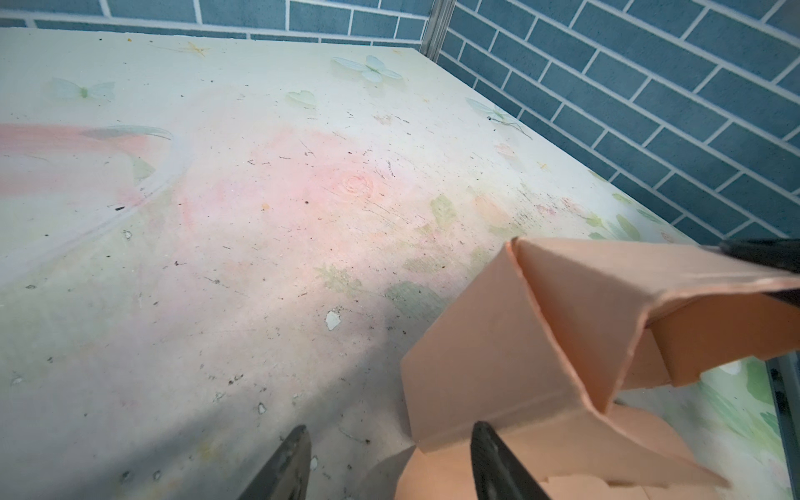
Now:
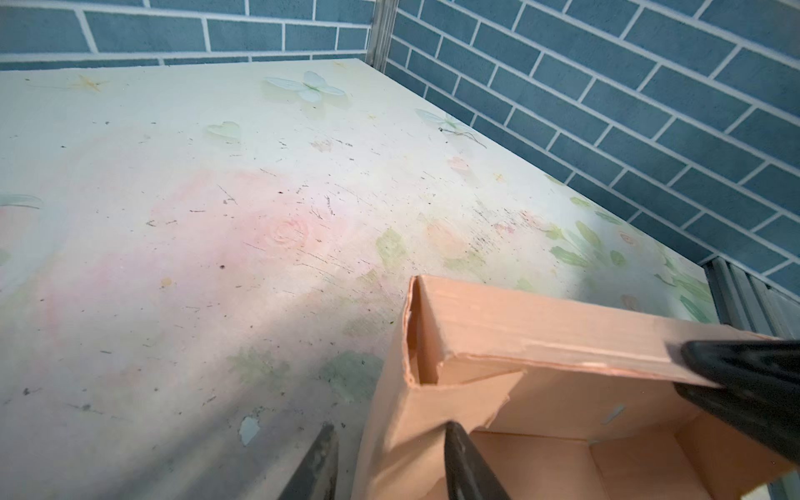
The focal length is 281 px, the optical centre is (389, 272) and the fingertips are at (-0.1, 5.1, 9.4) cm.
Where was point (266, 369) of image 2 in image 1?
[343, 281]
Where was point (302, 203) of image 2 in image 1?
[367, 163]
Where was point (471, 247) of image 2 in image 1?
[515, 220]
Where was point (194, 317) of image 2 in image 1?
[288, 235]
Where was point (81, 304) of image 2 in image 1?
[206, 212]
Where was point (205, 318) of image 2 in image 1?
[296, 237]
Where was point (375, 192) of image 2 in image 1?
[429, 163]
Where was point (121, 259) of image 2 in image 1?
[231, 184]
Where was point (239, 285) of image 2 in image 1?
[320, 218]
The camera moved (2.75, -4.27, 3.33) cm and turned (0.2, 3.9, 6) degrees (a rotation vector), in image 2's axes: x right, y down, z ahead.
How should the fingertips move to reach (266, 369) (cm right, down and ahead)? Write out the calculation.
In image 1: (343, 281)
Lens distortion: small, but non-square pixels can throw off triangulation
Estimated depth ~ 16.8 cm
Right of the camera ~ -7.3 cm
Down from the camera ~ 5.4 cm
From the fingertips = (right, down, depth) - fingertips = (-7.3, 5.4, 16.8) - (-0.1, 5.1, 9.4) = (-7.2, 0.3, 7.4) cm
Is that point where the fingertips would close? no
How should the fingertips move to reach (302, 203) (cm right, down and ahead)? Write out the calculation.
In image 1: (367, 163)
Lens distortion: small, but non-square pixels can throw off triangulation
Estimated depth ~ 26.8 cm
Right of the camera ~ -8.3 cm
Down from the camera ~ -6.2 cm
From the fingertips = (right, down, depth) - fingertips = (-8.3, -6.2, 26.8) - (-0.1, 5.1, 9.4) = (-8.2, -11.3, 17.4) cm
Is that point where the fingertips would close? no
